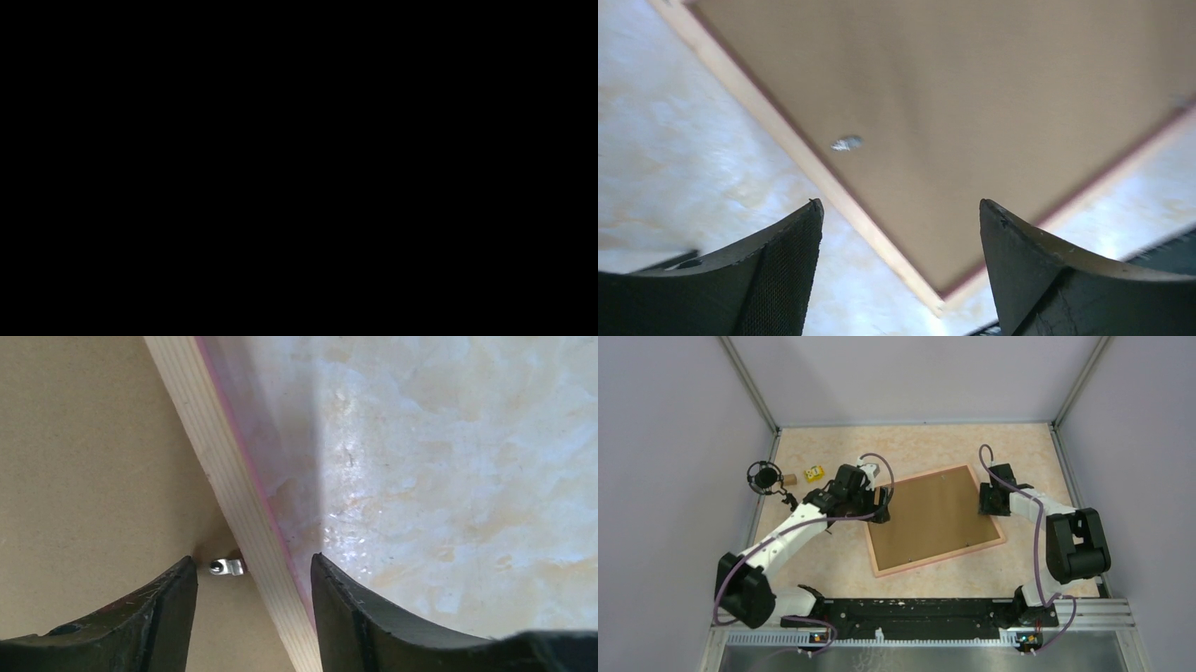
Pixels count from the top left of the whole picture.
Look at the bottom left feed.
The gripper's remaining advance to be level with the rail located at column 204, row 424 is 1.3 inches.
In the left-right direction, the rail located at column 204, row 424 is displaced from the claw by 0.7 inches left.
